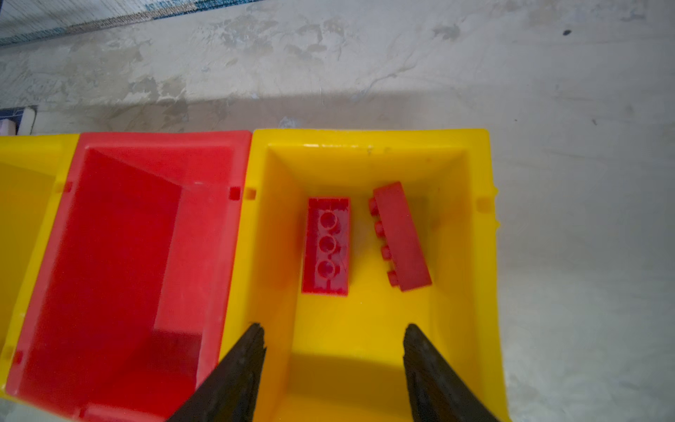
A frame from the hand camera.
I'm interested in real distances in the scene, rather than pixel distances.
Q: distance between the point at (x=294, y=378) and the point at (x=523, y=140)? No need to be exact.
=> 24 cm
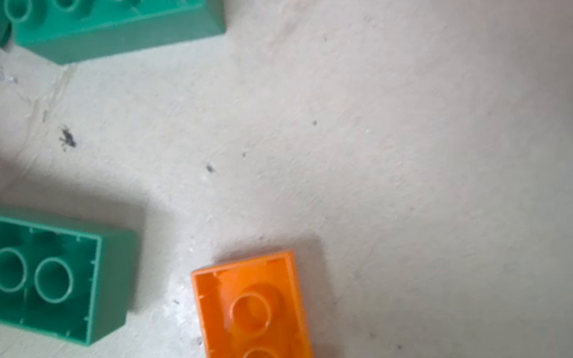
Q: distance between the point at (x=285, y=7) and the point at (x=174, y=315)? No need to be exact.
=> 11 cm
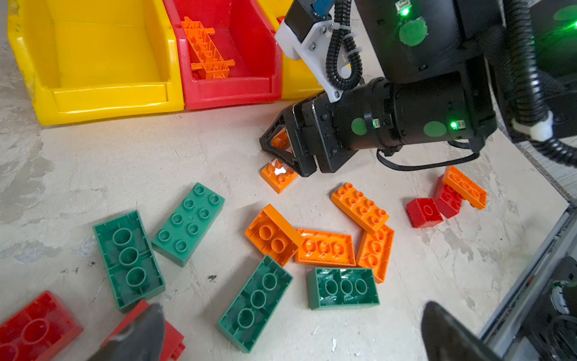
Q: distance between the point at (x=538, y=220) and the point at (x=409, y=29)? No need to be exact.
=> 50 cm
